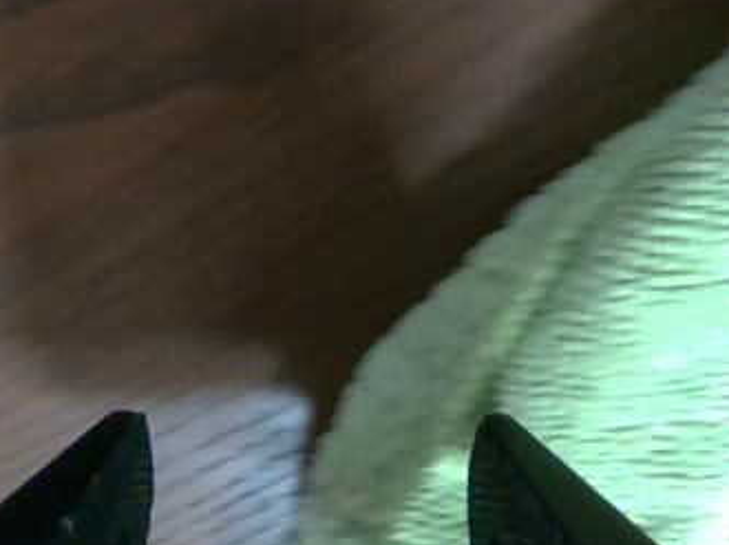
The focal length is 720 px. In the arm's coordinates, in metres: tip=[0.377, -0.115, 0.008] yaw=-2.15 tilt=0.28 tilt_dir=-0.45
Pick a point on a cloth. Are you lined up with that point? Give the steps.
Cloth: pixel (723, 314)
Going straight down, the gripper lands at: (302, 387)
Error right in the image ~ 0.055 m
Error up in the image ~ 0.019 m
Image right, in the arm's axes = (cos(yaw), sin(yaw)) = (cos(-2.15), sin(-2.15)) = (-0.547, -0.837)
Image up, in the arm's axes = (-sin(yaw), cos(yaw)) = (0.837, -0.547)
Move = error right * image right + error up * image up = 0.055 * (-0.547, -0.837) + 0.019 * (0.837, -0.547) = (-0.014, -0.056) m
Goal = tip + move = (0.377, -0.115) + (-0.014, -0.056) = (0.363, -0.171) m
Distance to move = sqrt((-0.014)**2 + (-0.056)**2) = 0.058 m
Lined up (within 0.02 m)? 0.058 >= 0.02, so no
